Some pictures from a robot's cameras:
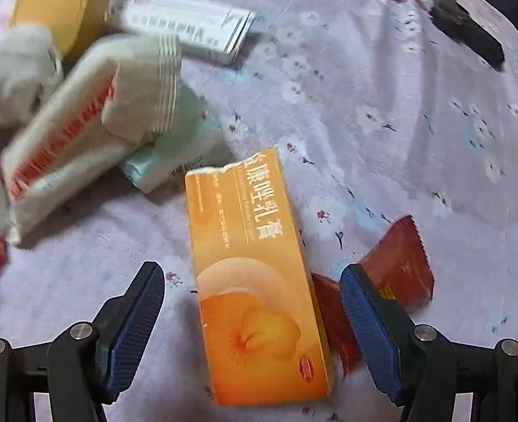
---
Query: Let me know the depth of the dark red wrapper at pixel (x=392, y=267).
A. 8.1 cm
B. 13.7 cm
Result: B
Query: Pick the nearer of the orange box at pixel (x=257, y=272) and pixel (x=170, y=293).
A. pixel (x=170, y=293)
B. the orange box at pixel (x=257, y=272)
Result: B
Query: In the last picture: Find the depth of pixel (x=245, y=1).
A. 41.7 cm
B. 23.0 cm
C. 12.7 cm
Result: B
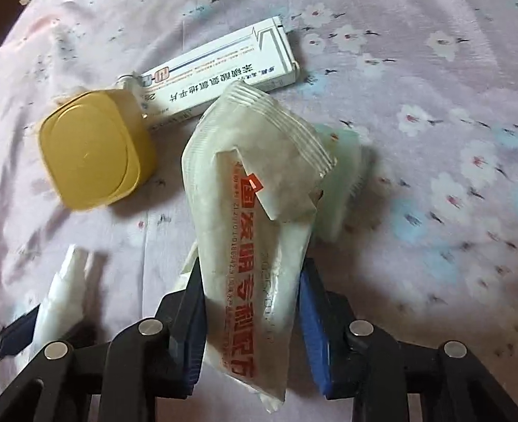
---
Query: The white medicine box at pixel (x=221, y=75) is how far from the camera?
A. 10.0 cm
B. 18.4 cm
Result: B
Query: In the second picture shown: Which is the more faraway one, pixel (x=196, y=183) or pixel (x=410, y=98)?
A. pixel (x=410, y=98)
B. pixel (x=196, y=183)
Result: A
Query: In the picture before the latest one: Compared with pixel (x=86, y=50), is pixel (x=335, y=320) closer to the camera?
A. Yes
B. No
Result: A
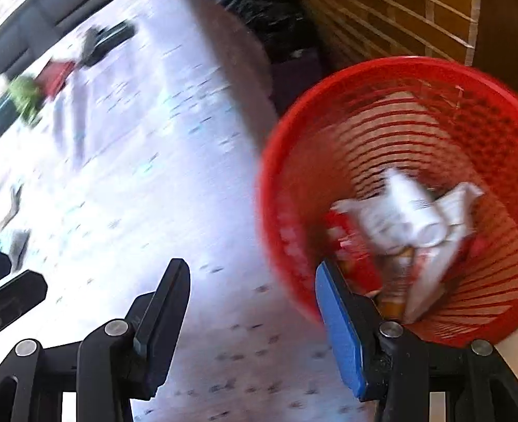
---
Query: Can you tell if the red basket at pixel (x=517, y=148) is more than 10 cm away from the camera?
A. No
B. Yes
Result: B
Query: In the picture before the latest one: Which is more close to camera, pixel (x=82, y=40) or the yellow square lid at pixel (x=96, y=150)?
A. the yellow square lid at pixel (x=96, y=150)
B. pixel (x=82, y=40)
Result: A
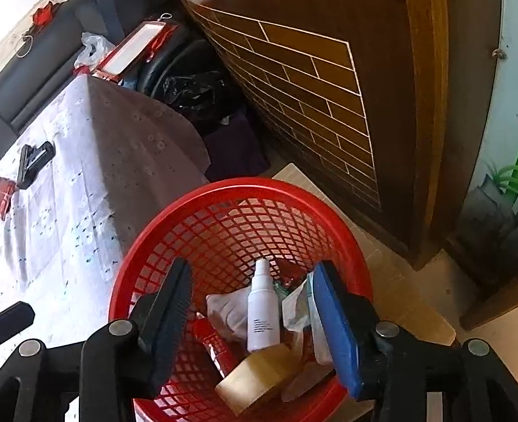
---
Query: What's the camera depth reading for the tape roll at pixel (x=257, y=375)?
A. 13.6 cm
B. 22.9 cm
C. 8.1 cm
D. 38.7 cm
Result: B
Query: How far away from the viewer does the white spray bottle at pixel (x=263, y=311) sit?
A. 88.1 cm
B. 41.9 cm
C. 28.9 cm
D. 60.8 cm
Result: C
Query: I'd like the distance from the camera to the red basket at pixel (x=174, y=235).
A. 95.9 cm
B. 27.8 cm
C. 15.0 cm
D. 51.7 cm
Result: B
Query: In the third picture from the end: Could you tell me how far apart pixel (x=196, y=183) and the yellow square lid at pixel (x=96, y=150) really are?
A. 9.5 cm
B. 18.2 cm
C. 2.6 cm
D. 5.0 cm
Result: A
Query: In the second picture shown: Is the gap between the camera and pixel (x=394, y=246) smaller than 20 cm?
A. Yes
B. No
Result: A
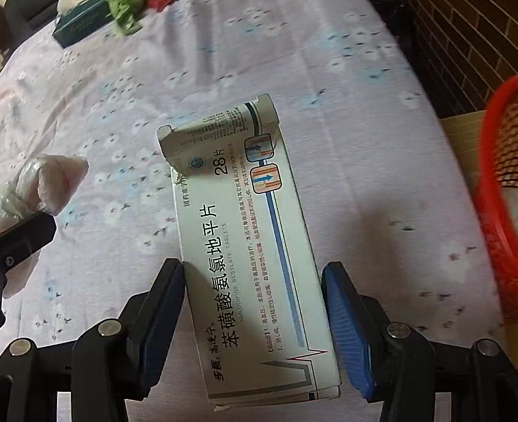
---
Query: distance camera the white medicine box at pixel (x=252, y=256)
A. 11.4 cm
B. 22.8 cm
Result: A
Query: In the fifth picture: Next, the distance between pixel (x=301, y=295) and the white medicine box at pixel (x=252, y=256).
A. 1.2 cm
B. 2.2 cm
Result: B
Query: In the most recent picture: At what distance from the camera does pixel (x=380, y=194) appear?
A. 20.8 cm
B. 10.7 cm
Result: A
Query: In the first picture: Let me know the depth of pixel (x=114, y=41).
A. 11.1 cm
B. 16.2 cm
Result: A
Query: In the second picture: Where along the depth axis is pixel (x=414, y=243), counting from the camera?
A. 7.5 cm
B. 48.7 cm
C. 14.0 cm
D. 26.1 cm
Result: C
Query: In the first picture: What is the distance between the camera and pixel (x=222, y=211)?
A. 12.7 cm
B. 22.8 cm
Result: A
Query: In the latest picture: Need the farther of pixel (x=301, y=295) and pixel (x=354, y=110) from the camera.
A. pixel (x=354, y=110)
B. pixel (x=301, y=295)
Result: A
